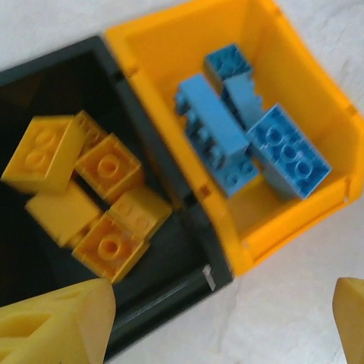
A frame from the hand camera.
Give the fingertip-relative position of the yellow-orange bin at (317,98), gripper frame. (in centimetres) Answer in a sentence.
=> Travel 6.9 centimeters right, 3.3 centimeters up and 15.0 centimeters forward.
